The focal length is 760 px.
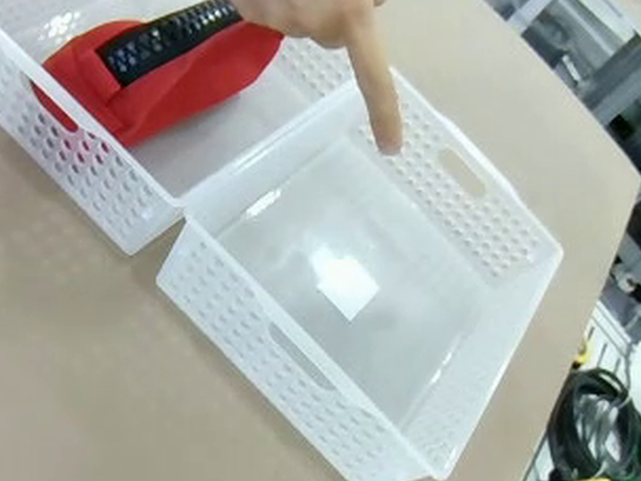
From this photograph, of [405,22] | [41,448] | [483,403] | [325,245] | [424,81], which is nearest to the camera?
[41,448]

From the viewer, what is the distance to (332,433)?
45.1cm

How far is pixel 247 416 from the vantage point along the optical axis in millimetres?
456

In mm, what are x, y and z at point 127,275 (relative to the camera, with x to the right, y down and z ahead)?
(-119, 20, 463)

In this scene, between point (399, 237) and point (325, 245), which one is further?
point (399, 237)

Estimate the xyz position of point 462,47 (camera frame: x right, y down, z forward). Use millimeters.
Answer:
(178, -237, 914)

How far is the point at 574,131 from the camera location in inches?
38.61

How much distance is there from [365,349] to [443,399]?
0.217 feet

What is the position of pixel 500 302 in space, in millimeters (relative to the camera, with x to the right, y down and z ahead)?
(149, 48, 617)

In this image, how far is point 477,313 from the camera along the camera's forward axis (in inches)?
24.91

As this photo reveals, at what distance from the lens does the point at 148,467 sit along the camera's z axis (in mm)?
401

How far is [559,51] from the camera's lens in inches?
102.72

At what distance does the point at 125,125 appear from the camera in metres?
0.458

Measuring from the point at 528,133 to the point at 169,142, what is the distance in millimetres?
494

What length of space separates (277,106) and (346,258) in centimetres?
14.7

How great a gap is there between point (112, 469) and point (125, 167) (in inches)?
6.61

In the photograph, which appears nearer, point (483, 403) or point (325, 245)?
point (483, 403)

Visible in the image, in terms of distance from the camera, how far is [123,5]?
601 millimetres

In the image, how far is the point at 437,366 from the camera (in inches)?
22.58

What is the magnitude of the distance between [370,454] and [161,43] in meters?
0.276

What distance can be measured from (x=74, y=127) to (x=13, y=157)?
62 millimetres

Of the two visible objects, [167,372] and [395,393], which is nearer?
[167,372]

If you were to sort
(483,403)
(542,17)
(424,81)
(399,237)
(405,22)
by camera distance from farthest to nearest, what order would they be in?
(542,17) > (405,22) > (424,81) > (399,237) > (483,403)
